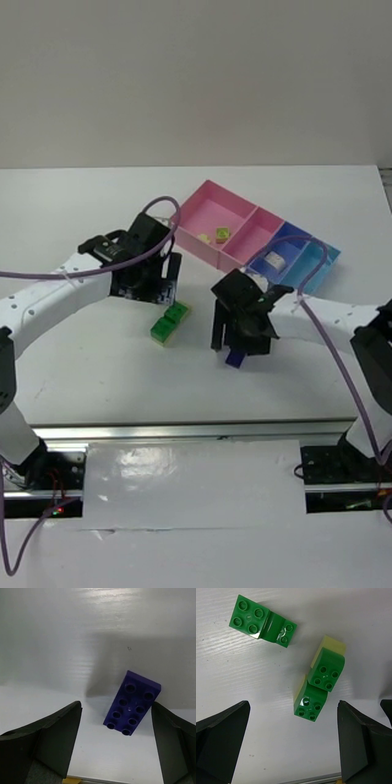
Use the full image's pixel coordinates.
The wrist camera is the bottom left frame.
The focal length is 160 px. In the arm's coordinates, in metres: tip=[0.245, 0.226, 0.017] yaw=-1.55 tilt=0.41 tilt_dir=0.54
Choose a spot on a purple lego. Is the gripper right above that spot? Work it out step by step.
Purple lego: at (133, 703)
Spot straight below the gripper: (115, 705)
Offset right in the picture ≈ 0.016 m
Offset up in the picture ≈ 0.009 m
Picture right, in the arm's axes = (cos(yaw), sin(yaw)) = (cos(-1.55), sin(-1.55)) = (0.021, -1.000)
Picture up, in the arm's axes = (-sin(yaw), cos(yaw)) = (1.000, 0.021)
Move = offset right × picture right + offset up × picture up = 0.016 × (0.021, -1.000) + 0.009 × (1.000, 0.021) = (0.009, -0.016) m
Goal = tip + move = (0.245, 0.226) + (0.009, -0.016) = (0.254, 0.210) m
Distance to move = √(0.009² + (-0.016)²) = 0.018 m
Lined up (within 0.02 m)? 0.018 < 0.02, so yes
